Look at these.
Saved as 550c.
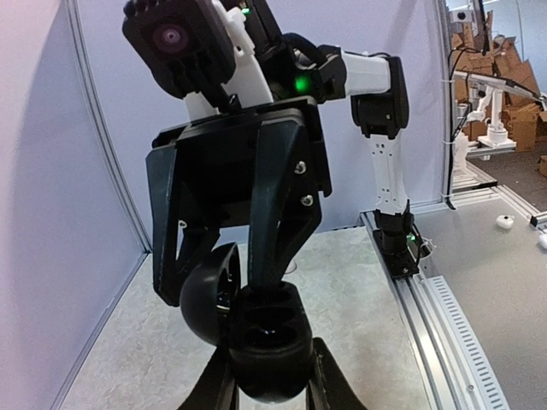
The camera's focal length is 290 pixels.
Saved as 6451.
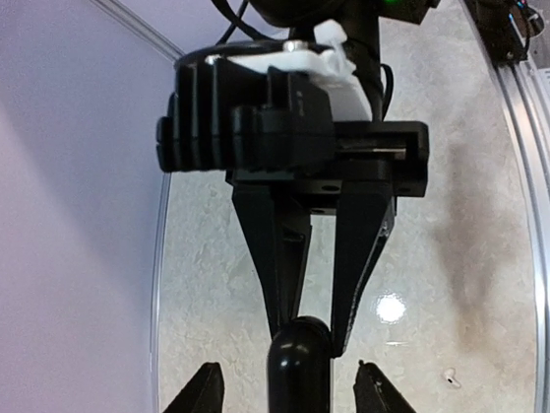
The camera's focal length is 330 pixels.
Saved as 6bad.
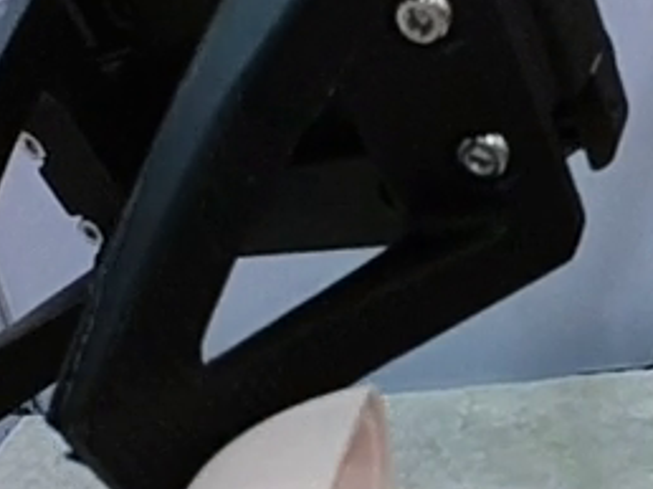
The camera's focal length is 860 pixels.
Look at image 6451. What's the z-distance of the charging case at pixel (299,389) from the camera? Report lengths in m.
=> 0.121 m
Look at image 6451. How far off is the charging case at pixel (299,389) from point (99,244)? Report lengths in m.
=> 0.626 m
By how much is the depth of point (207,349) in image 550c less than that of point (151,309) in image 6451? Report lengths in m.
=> 0.179 m
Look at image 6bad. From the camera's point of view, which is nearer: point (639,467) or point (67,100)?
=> Point (67,100)
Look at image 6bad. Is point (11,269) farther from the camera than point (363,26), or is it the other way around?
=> Point (11,269)
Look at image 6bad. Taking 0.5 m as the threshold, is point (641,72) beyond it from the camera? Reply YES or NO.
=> YES
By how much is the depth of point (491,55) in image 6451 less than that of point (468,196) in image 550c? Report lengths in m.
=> 0.375 m
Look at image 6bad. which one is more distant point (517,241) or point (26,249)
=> Point (26,249)
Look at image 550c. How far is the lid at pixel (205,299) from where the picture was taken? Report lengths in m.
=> 0.081 m
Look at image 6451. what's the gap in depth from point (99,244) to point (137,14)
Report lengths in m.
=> 0.102 m
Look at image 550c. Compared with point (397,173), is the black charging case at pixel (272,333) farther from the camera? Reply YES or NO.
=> NO
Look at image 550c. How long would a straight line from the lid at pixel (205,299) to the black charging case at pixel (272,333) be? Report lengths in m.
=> 0.022 m
